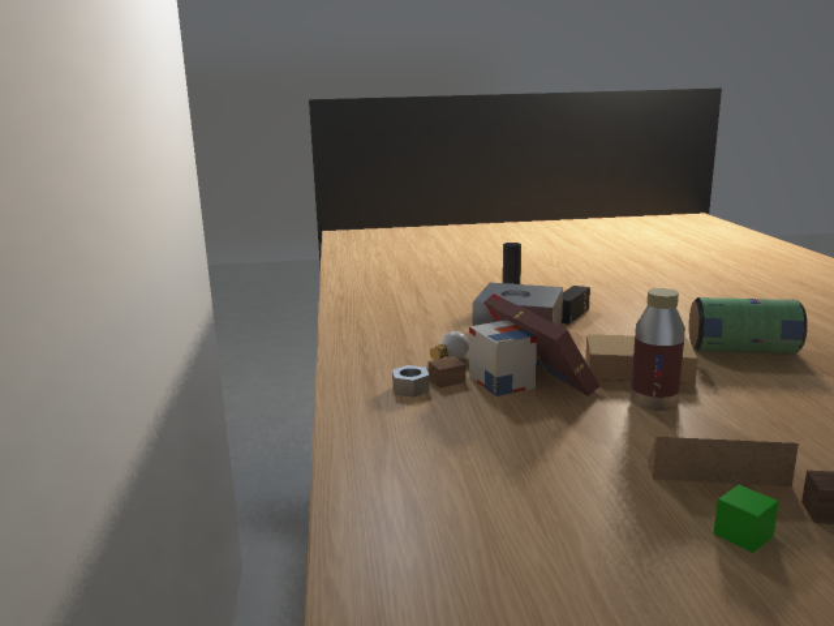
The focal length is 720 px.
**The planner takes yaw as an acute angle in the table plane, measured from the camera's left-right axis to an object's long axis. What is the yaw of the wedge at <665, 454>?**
approx. 9°

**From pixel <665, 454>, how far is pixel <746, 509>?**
approx. 97 mm

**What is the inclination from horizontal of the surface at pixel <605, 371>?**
approx. 90°

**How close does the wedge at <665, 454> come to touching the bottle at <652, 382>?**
approx. 107 mm

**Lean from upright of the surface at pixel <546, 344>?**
approx. 32°

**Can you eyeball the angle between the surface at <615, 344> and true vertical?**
approx. 90°

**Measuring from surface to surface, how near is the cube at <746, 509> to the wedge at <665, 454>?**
approx. 53 mm

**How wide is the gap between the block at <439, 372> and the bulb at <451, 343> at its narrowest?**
approx. 19 mm

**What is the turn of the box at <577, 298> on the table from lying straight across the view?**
approx. 57°

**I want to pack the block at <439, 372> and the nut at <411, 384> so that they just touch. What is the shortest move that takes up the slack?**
approx. 8 mm

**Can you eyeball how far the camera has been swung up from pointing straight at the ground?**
approx. 72°

